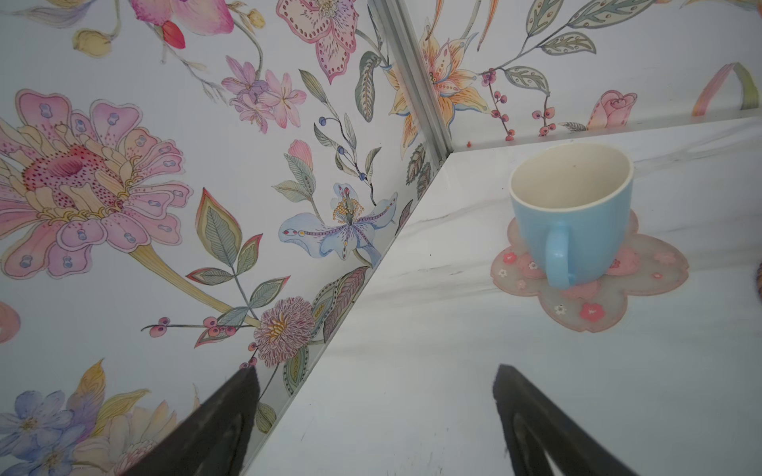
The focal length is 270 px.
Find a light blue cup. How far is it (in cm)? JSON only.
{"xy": [570, 187], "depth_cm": 25.2}
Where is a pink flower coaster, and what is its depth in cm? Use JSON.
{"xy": [649, 266], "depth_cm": 23.8}
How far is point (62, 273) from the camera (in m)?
0.225
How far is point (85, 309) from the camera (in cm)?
23.7
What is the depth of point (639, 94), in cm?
36.4
